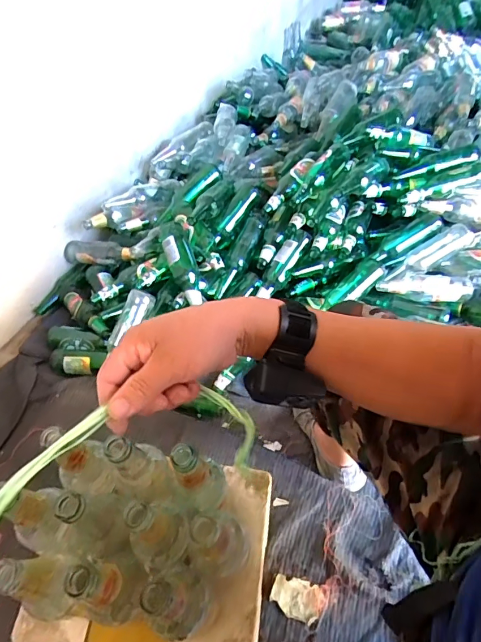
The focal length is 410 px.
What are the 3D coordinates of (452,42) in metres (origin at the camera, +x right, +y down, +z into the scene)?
(0.812, -1.065, 1.581)

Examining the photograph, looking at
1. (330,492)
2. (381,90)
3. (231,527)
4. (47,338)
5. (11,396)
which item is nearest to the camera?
(231,527)

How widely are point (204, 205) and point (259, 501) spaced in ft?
2.365

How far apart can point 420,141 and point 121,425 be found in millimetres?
1190

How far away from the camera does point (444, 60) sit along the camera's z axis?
1.523 m

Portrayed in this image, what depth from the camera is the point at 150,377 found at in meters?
0.329

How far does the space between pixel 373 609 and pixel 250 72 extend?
4.889ft

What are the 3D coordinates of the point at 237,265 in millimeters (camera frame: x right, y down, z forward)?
(-8, -145, 1089)

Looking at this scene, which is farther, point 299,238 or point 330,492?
point 299,238

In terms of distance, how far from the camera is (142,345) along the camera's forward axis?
335mm

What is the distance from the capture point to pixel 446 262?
1.082 meters

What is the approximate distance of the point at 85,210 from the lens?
4.084 feet

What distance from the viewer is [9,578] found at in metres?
0.368

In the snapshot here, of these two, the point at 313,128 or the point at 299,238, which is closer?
the point at 299,238

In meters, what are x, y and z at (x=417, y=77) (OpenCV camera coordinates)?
(0.608, -0.833, 1.417)

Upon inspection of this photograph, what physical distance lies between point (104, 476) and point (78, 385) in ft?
1.867

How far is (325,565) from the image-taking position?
0.762 m

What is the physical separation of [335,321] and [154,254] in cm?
84.1

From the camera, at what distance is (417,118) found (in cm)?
134.9

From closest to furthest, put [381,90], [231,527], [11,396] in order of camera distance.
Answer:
[231,527], [11,396], [381,90]

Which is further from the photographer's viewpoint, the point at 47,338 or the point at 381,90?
the point at 381,90

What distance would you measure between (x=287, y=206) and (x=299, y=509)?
0.745 metres

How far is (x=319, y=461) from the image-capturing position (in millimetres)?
866
